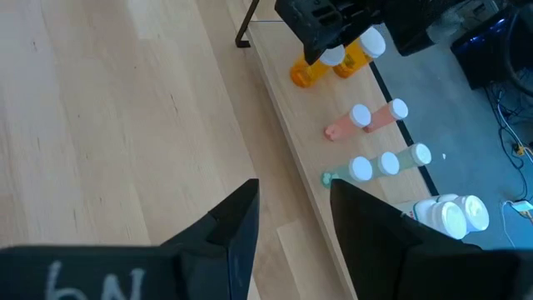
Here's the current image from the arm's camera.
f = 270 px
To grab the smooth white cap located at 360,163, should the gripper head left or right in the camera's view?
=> Right
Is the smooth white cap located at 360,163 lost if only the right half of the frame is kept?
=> No
